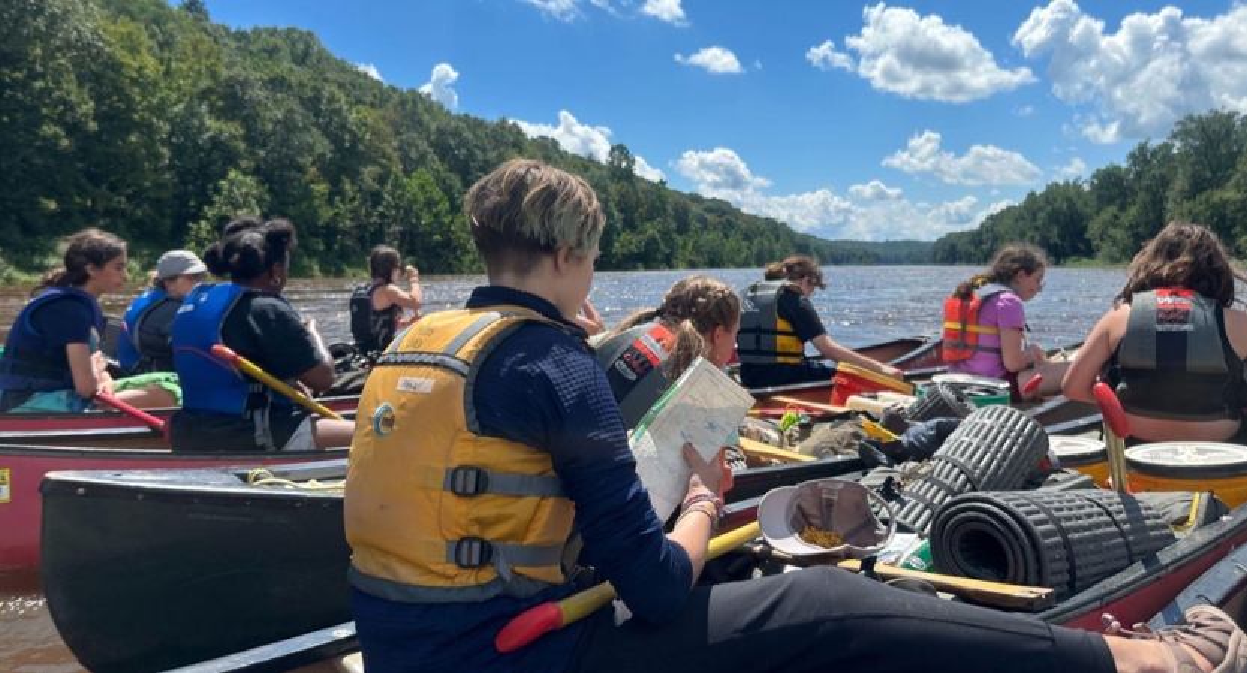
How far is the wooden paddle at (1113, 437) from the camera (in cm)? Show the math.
Endpoints: (1104, 382), (1123, 494)
True size ≈ 34.8 cm
Size in the image = √((1123 − 1104)² + (494 − 382)²) = 114 px
Focal length ≈ 850 px
Distance from the camera = focal length × true size ÷ size in the image = 850 × 34.8 ÷ 114 = 259.5 cm
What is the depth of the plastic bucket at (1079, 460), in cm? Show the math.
Endpoints: (1048, 438), (1108, 467)
True size ≈ 29.1 cm
Size in the image = √((1108 − 1048)² + (467 − 438)²) = 67 px
Distance from the camera = focal length × true size ÷ size in the image = 850 × 29.1 ÷ 67 = 369.2 cm
